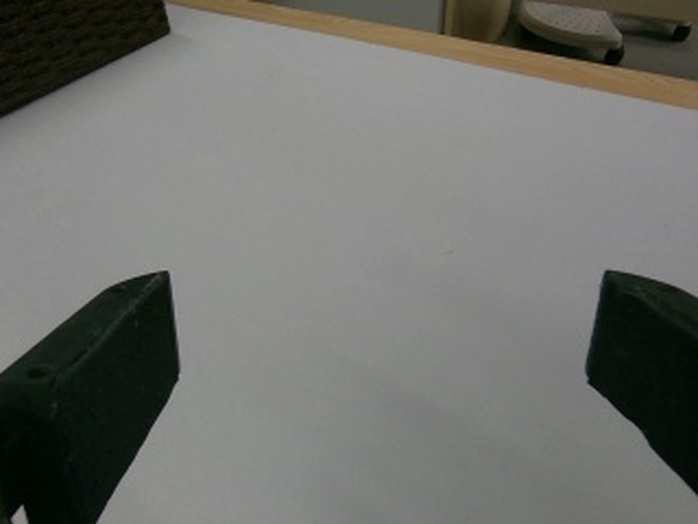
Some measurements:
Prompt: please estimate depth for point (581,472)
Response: 17.7 centimeters.

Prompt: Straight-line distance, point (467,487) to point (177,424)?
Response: 12.0 centimeters.

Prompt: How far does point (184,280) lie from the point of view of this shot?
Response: 25.8 centimeters.

